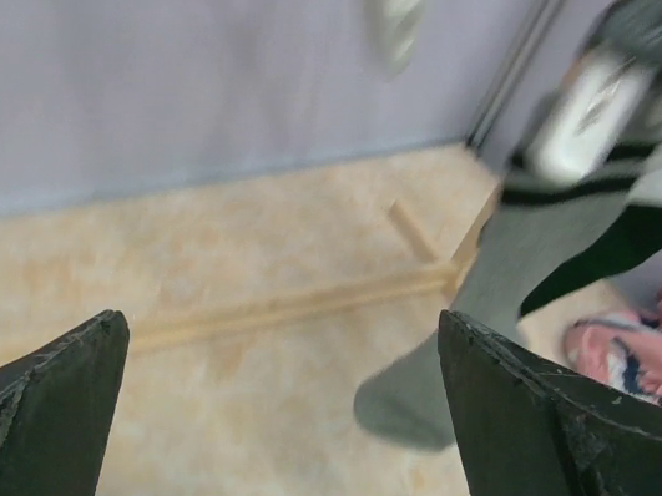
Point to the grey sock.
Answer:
(481, 315)

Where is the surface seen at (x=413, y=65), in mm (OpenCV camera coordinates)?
(117, -264, 792)

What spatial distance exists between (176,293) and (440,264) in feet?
1.026

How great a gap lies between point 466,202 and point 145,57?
0.498 meters

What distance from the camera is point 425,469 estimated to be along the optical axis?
50.5 cm

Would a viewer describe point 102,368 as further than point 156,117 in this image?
No

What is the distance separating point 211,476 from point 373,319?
0.251 meters

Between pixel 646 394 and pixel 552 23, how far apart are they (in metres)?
0.549

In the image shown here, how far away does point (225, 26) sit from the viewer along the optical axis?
59.4cm

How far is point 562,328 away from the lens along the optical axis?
0.688 meters

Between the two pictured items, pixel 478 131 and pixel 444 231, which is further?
pixel 478 131

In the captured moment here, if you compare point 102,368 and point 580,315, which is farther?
point 580,315

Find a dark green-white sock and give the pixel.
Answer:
(642,228)

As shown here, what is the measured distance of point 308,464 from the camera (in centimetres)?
47.6

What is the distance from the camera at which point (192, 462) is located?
447mm

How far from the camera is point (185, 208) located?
2.146ft

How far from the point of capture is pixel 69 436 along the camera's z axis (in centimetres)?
10.3

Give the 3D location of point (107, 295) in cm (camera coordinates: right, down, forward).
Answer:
(-23.1, 4.9, 53.6)

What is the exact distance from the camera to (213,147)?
702 mm
